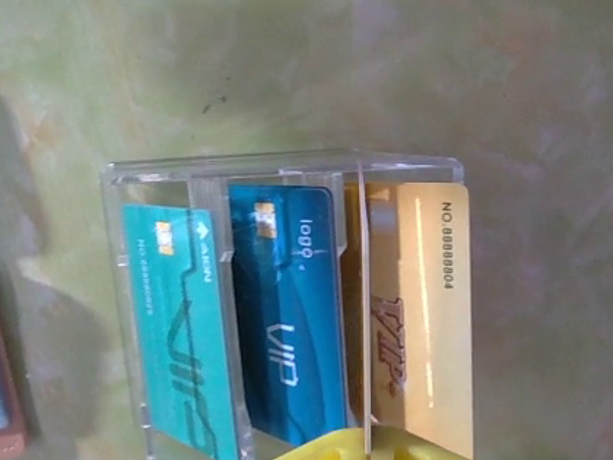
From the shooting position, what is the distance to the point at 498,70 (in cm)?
20.9

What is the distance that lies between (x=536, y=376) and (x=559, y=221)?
2.60 inches

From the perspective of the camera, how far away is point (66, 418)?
233mm

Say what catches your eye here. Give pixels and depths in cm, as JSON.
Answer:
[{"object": "blue card", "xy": [288, 320], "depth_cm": 17.9}, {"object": "teal card", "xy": [178, 335], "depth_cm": 19.4}, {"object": "yellow card", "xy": [426, 320], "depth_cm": 16.5}]

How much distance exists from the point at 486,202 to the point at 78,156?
0.506 ft

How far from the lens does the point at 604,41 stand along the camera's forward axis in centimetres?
20.6

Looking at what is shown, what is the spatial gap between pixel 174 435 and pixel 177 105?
0.394 ft

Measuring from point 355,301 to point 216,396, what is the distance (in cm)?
5.7

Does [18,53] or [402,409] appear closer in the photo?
[402,409]

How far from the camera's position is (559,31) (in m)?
0.206

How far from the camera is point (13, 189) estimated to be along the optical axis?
217 millimetres

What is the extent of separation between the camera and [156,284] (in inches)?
7.74

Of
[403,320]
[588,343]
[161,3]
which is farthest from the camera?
[588,343]

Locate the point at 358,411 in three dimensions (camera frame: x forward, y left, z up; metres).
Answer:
(0.174, -0.016, -0.056)

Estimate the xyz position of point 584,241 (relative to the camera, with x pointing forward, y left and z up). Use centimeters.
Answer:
(22.0, -11.2, -0.5)

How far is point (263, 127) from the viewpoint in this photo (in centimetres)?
21.3

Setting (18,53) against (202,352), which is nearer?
(202,352)

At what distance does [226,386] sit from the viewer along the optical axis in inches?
7.16
